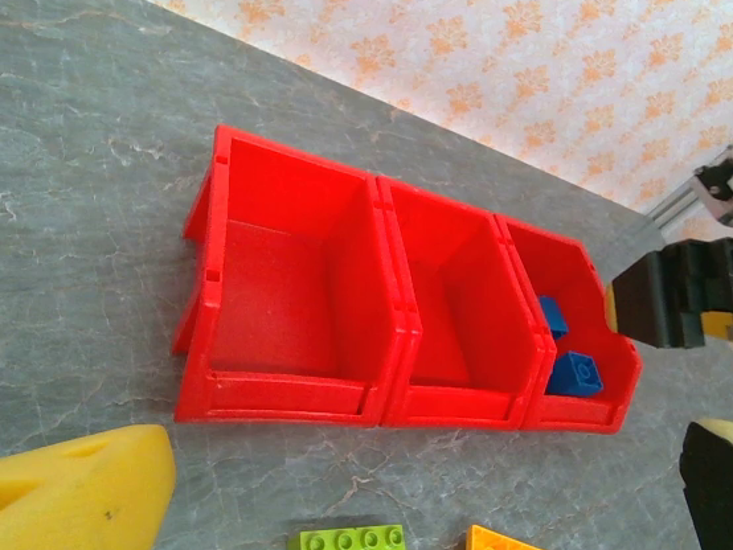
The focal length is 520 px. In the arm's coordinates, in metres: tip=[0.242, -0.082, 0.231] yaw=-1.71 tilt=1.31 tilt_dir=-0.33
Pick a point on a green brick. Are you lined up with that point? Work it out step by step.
Green brick: pixel (348, 549)
Going straight down, the gripper lands: below the picture
Offset right in the picture ≈ 0.085 m
Offset up in the picture ≈ 0.044 m
Picture right, in the arm's axes = (cos(yaw), sin(yaw)) = (cos(-1.71), sin(-1.71)) = (-0.139, -0.990)
Picture up, in the arm's axes = (-sin(yaw), cos(yaw)) = (0.990, -0.139)
Move = offset right * picture right + offset up * picture up = 0.085 * (-0.139, -0.990) + 0.044 * (0.990, -0.139) = (0.032, -0.090) m
Target = tip + move = (0.242, -0.082) + (0.032, -0.090) = (0.274, -0.172) m
Distance to move = sqrt(0.032^2 + (-0.090)^2) = 0.096 m
Lined up (within 0.02 m)? 0.096 >= 0.02, so no
